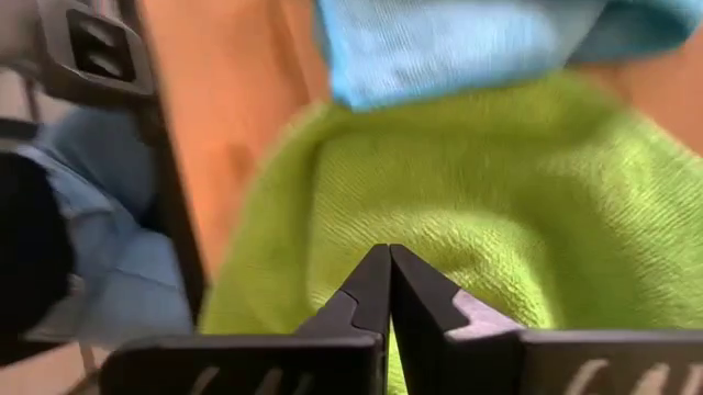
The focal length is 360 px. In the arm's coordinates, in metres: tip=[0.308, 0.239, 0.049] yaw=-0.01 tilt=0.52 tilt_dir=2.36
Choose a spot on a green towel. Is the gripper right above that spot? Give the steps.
Green towel: pixel (528, 184)
Where the gripper would land: (419, 242)
Offset right in the image: about 0.042 m
Offset up in the image: about 0.023 m
Image right, in the arm's axes = (cos(yaw), sin(yaw)) = (cos(-0.01), sin(-0.01)) = (1.000, -0.010)
Image up, in the arm's axes = (-sin(yaw), cos(yaw)) = (0.010, 1.000)
Move = offset right * image right + offset up * image up = 0.042 * (1.000, -0.010) + 0.023 * (0.010, 1.000) = (0.042, 0.023) m
New position = tip + move = (0.308, 0.239) + (0.042, 0.023) = (0.350, 0.262) m
Distance to move = sqrt(0.042^2 + 0.023^2) = 0.048 m
Lined up (within 0.02 m)? 0.048 >= 0.02, so no
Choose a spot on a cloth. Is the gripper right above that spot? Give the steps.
Cloth: pixel (411, 49)
Where the gripper would land: (419, 242)
Offset right in the image: about -0.002 m
Offset up in the image: about 0.077 m
Image right, in the arm's axes = (cos(yaw), sin(yaw)) = (cos(-0.01), sin(-0.01)) = (1.000, -0.010)
Image up, in the arm's axes = (-sin(yaw), cos(yaw)) = (0.010, 1.000)
Move = offset right * image right + offset up * image up = -0.002 * (1.000, -0.010) + 0.077 * (0.010, 1.000) = (-0.001, 0.077) m
New position = tip + move = (0.308, 0.239) + (-0.001, 0.077) = (0.307, 0.316) m
Distance to move = sqrt((-0.001)^2 + 0.077^2) = 0.077 m
Lined up (within 0.02 m)? 0.077 >= 0.02, so no
